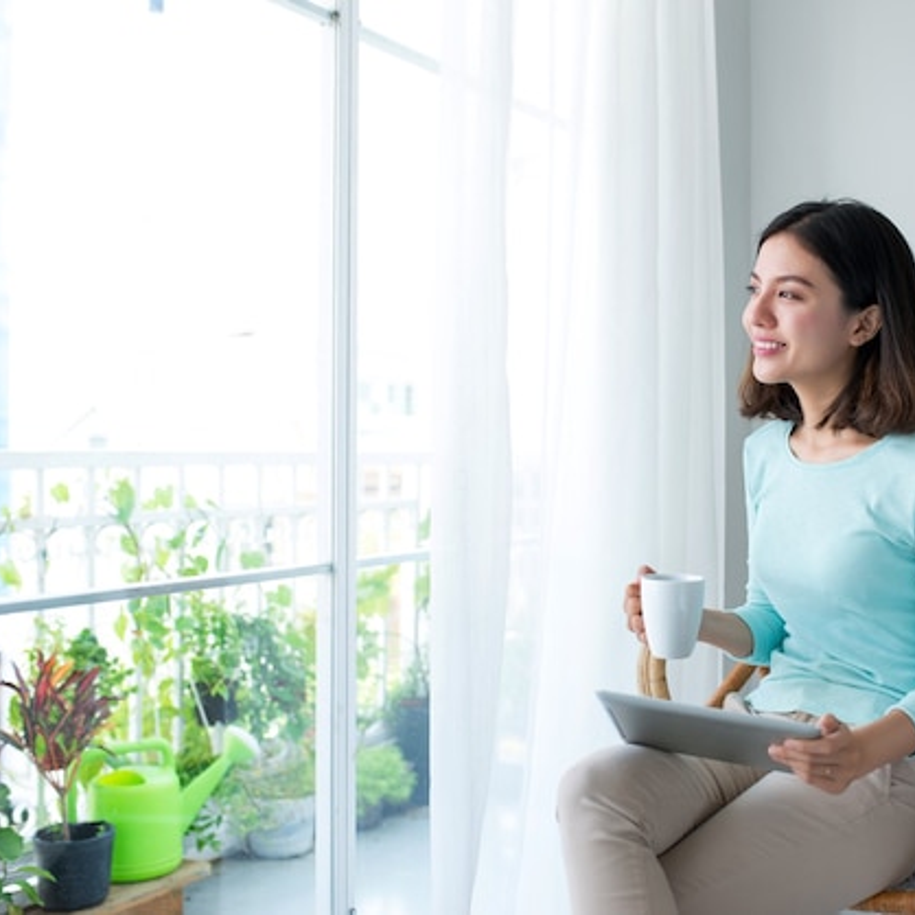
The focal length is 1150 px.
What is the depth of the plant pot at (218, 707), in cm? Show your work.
Edges: (196, 704), (237, 704)
True size ≈ 6.5 cm
Size in the image = 237 - 196 = 41 px
Depth = focal length * true size / size in the image = 1150 * 6.5 / 41 = 182.3 cm
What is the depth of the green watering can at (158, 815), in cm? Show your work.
Edges: (81, 756), (259, 755)
True size ≈ 25.4 cm
Size in the image = sqrt((259 - 81)^2 + (756 - 755)^2) = 178 px
Depth = focal length * true size / size in the image = 1150 * 25.4 / 178 = 164.1 cm
